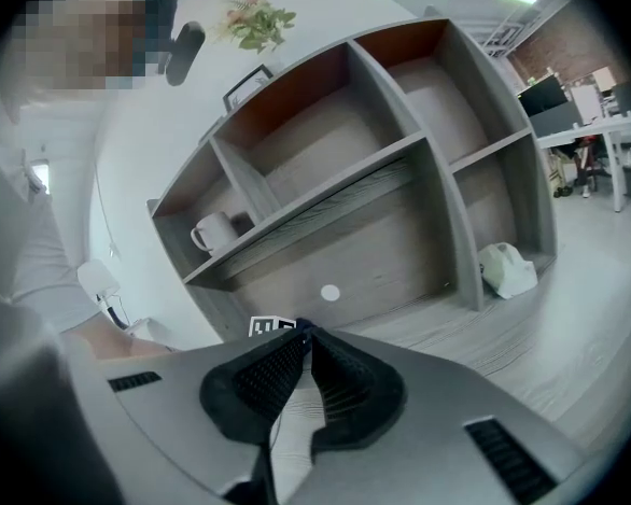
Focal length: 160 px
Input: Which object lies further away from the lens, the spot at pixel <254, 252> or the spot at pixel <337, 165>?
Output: spot at pixel <254, 252>
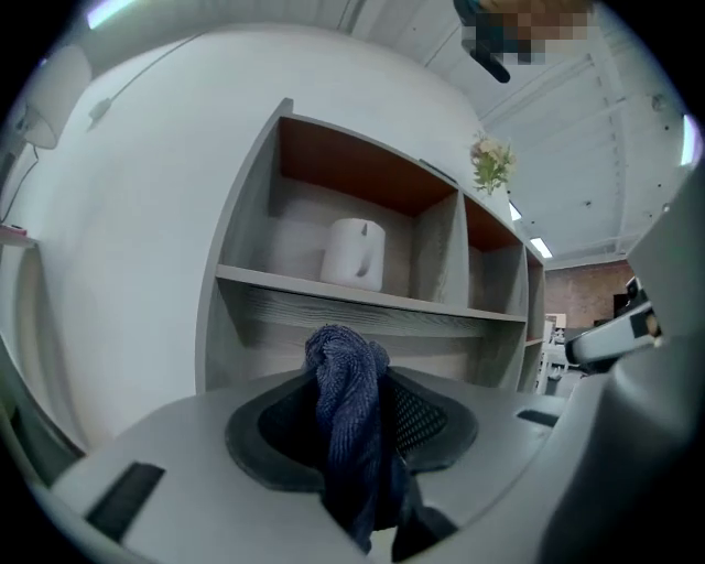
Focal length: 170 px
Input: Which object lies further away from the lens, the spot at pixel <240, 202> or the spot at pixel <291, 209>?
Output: spot at pixel <291, 209>
